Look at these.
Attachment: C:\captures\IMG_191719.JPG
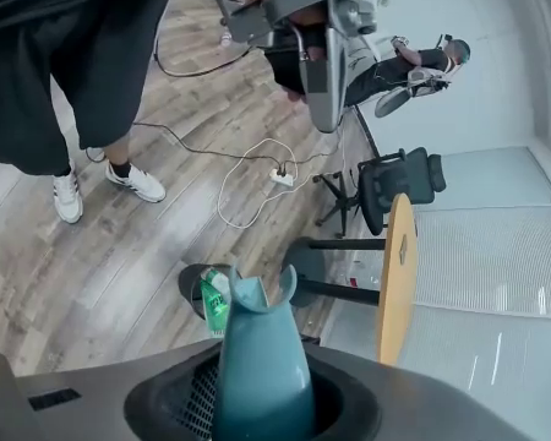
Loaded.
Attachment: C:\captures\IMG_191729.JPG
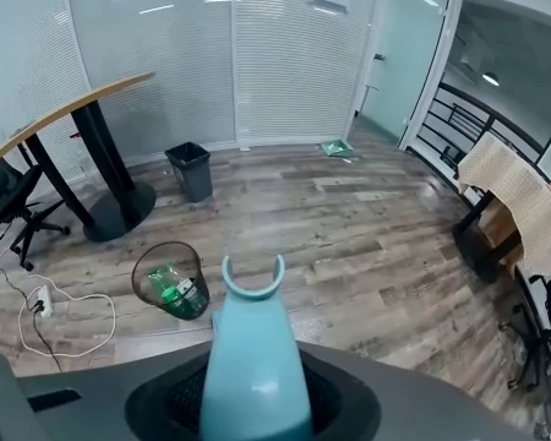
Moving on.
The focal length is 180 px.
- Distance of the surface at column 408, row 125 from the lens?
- 188 cm
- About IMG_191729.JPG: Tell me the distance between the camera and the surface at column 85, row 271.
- 68 cm
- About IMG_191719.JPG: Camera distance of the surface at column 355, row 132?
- 268 cm
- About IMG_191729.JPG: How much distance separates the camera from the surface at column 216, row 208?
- 107 cm
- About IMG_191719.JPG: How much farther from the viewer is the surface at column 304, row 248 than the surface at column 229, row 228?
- 39 cm
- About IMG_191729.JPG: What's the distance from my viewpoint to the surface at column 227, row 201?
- 112 cm
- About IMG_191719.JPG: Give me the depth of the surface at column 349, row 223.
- 198 cm
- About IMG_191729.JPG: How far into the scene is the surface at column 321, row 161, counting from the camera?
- 157 cm
